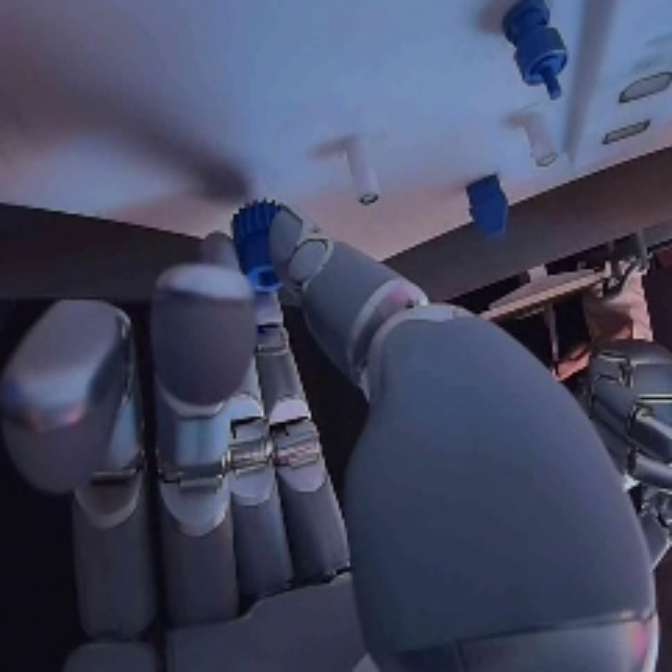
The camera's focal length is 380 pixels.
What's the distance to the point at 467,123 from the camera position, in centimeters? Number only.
13.3
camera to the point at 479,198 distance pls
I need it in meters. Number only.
0.183
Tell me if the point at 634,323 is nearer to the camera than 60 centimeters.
No
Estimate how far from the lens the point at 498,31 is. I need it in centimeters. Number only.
8.8
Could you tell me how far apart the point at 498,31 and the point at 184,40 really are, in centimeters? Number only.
8.3
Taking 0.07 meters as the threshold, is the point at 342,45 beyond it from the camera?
Yes
